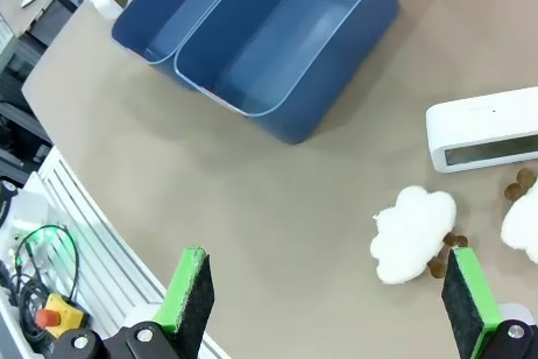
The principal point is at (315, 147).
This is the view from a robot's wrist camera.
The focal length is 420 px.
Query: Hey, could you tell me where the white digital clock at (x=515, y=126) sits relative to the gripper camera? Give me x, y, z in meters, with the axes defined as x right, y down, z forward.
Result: [0.189, -0.019, 0.368]
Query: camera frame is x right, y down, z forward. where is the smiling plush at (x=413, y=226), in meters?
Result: [0.096, 0.078, 0.399]
